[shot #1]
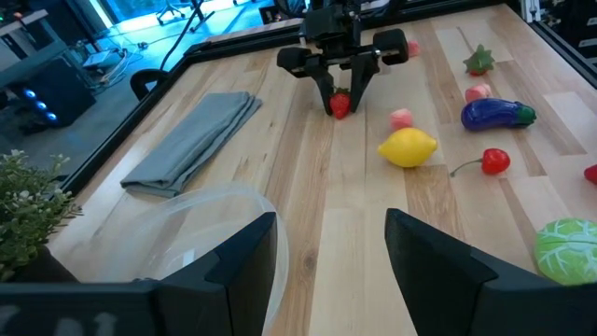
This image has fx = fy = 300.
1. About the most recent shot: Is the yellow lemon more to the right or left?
Right
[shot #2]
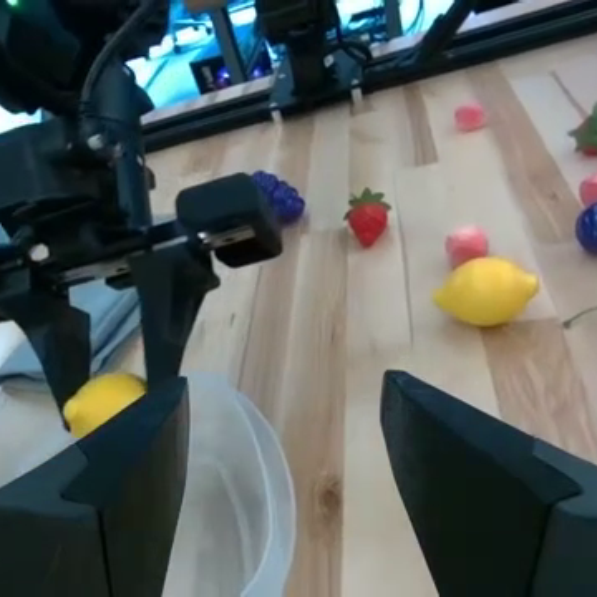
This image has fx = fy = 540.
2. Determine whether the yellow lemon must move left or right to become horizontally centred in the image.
Right
